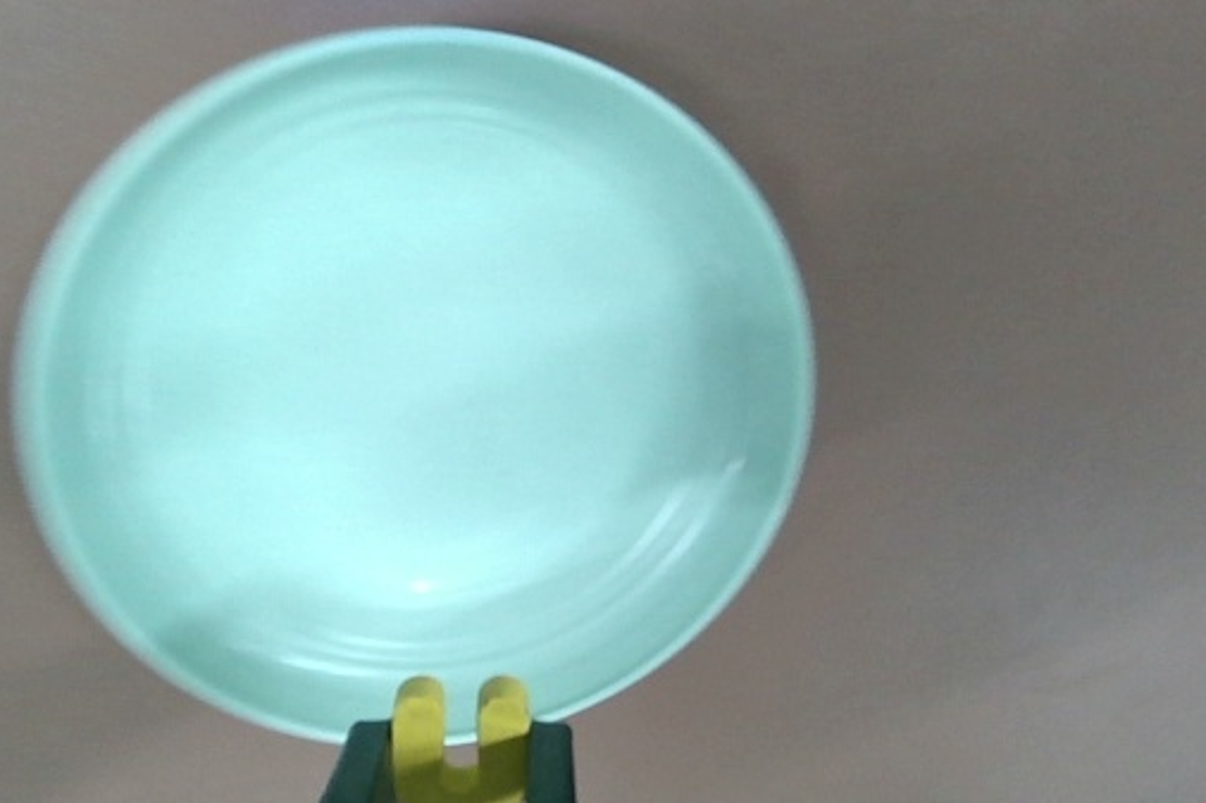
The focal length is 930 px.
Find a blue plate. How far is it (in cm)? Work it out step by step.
Position in the image: (415, 375)
Endpoints: (15, 384), (811, 384)
Apparent size = 811 - 15 = 796 px
Actual size ~ 19.6 cm
Depth = focal length * actual size / apparent size = 930 * 19.6 / 796 = 22.9 cm
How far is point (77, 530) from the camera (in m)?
0.23
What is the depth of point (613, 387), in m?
0.26
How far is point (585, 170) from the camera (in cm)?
23.2
